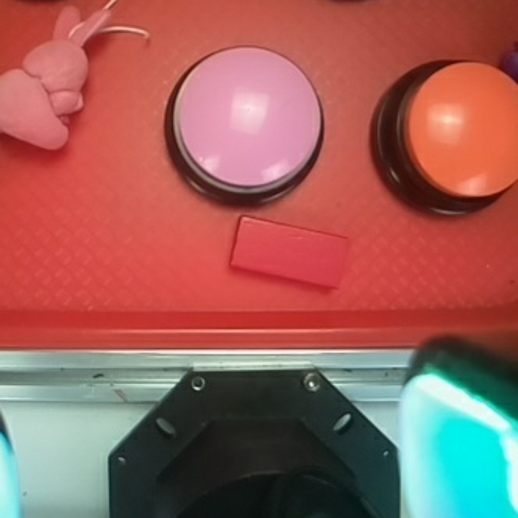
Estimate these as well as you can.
In reality, the pink button is 3.0 inches wide.
